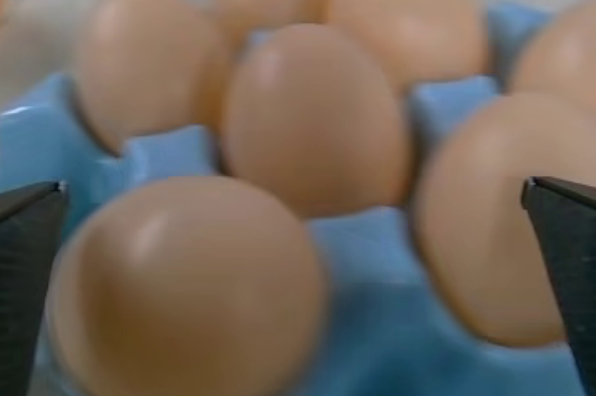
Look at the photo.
(1) Verify: width of the egg > 5 centimetres? Reply YES or NO.
Solution: NO
